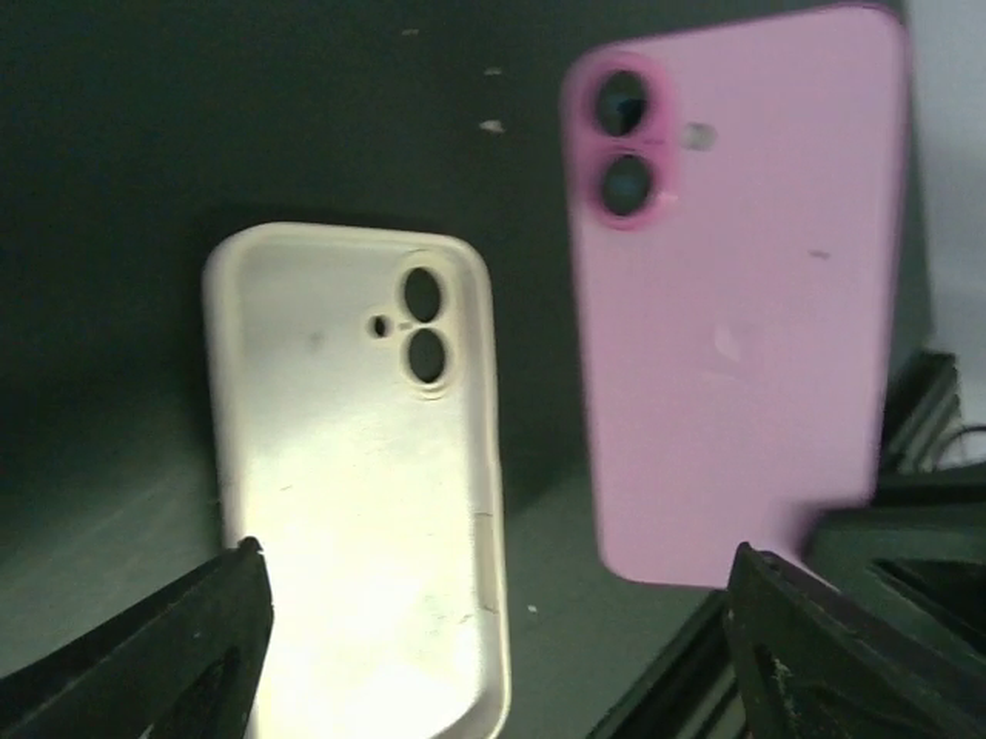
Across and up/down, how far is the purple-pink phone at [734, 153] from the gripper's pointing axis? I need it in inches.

You'd move 2.1 inches to the right and 2.3 inches up.

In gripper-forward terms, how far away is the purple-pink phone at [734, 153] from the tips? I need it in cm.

It's 7.3 centimetres.

